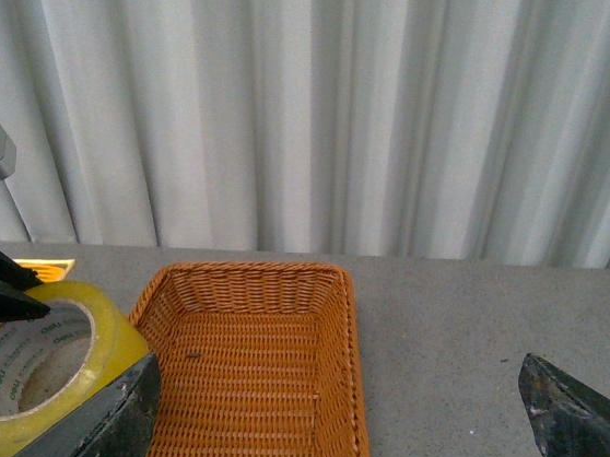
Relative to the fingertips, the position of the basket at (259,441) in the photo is lower.
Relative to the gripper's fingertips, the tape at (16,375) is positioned 20.2 centimeters to the left, 14.6 centimeters down and 14.5 centimeters forward.
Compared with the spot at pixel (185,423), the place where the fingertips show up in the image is higher.
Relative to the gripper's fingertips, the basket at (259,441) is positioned 4.1 centimeters to the left, 26.5 centimeters down and 18.6 centimeters forward.
